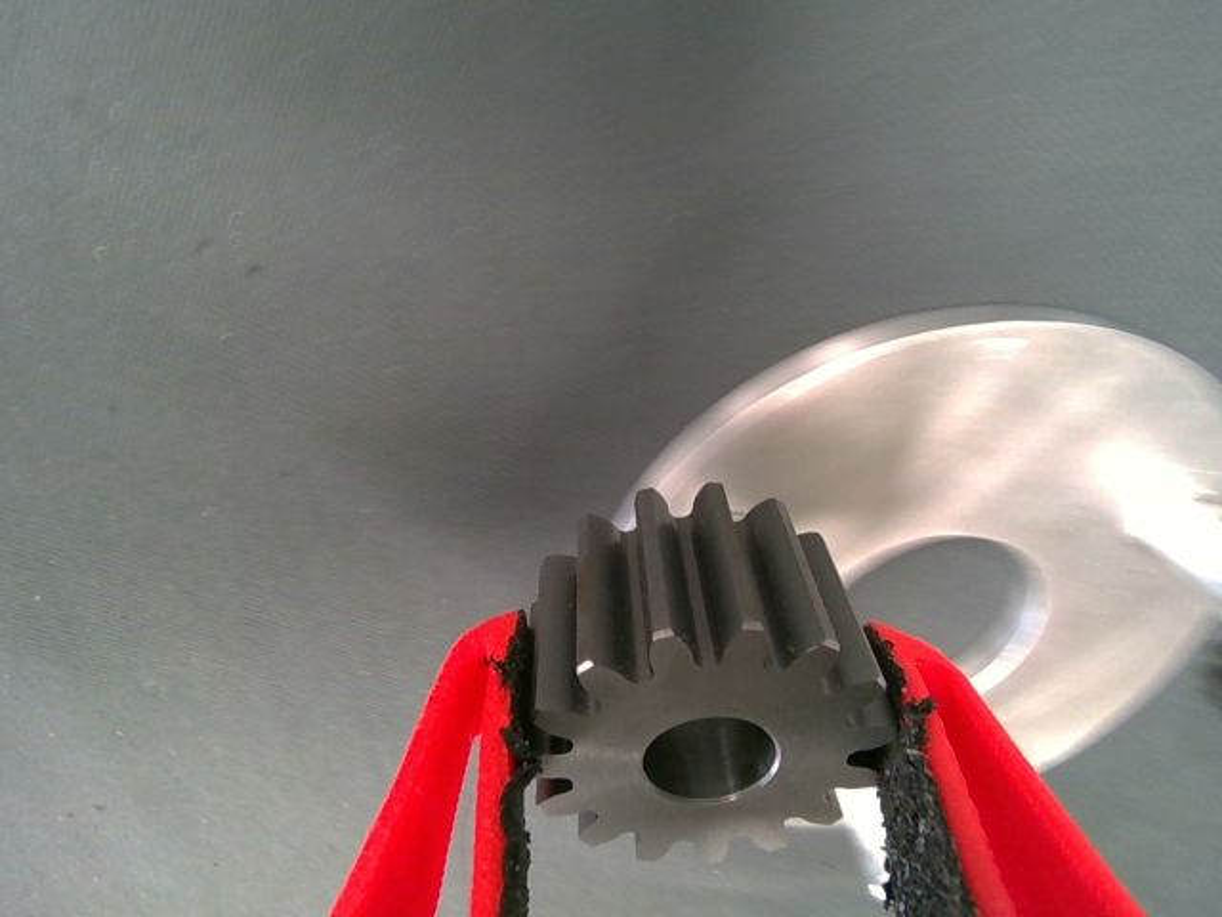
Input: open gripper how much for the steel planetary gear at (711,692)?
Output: 3.6 centimeters
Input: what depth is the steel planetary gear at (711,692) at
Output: 7.7 centimeters
